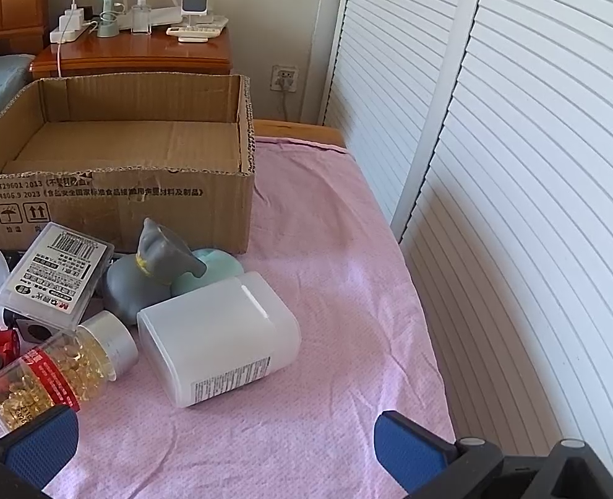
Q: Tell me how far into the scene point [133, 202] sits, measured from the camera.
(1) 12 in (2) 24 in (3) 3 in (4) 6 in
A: 1
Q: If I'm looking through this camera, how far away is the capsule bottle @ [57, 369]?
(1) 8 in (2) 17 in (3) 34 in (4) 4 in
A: 1
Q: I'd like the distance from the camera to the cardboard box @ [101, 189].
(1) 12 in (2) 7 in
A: 1
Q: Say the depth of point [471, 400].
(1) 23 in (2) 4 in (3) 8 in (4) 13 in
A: 1
